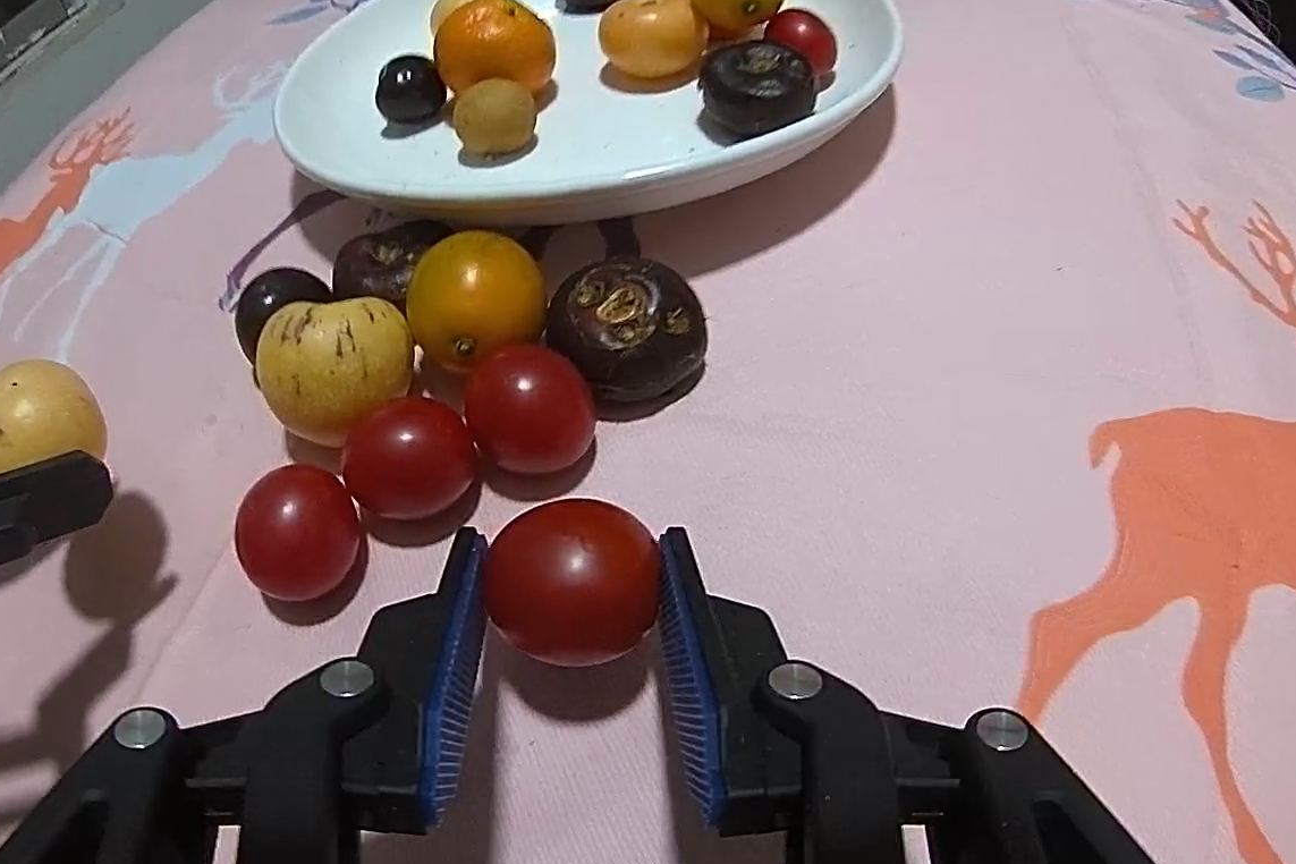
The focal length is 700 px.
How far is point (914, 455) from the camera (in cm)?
15.1
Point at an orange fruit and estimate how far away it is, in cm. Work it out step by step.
Position in the image: (477, 293)
Edge pixels: (409, 323), (538, 268)
Size in the image = √((538 - 409)² + (323 - 268)²) = 140 px
Physical size ≈ 3.5 cm
Distance from the camera = focal length × physical size / size in the image = 700 × 3.5 / 140 = 17.5 cm
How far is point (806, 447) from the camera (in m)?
0.159
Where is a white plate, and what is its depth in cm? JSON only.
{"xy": [591, 119], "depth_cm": 25.1}
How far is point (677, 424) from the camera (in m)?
0.170
